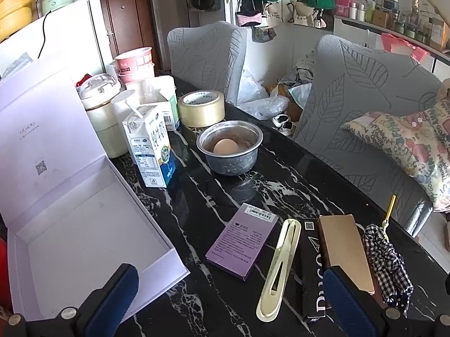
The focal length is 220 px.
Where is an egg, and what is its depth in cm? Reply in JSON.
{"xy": [226, 146], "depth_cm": 33.9}
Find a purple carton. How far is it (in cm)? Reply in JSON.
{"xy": [234, 252], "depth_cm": 24.0}
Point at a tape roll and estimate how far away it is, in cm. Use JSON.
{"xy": [202, 109], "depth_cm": 42.4}
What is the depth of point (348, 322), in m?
0.074
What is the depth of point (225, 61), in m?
0.516
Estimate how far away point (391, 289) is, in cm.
16.9
